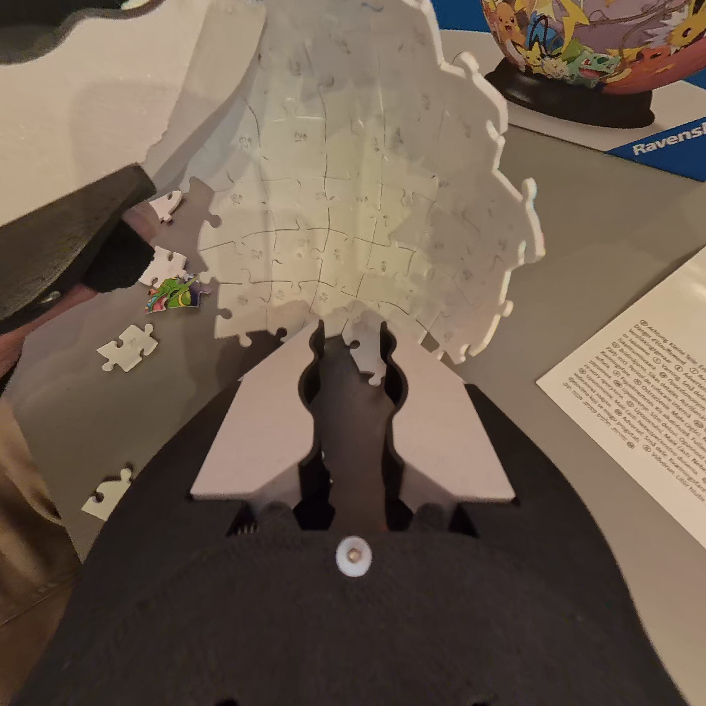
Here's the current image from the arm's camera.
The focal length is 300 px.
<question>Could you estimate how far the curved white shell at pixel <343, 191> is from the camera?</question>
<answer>That's 137 mm.</answer>
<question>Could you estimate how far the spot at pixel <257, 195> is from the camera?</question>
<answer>That's 134 mm.</answer>
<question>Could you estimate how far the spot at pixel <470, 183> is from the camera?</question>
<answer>That's 101 mm.</answer>
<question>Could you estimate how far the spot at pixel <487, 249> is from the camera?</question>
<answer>That's 103 mm.</answer>
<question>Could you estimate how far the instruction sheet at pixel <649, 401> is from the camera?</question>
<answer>That's 128 mm.</answer>
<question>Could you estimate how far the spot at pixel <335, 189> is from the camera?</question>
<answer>That's 137 mm.</answer>
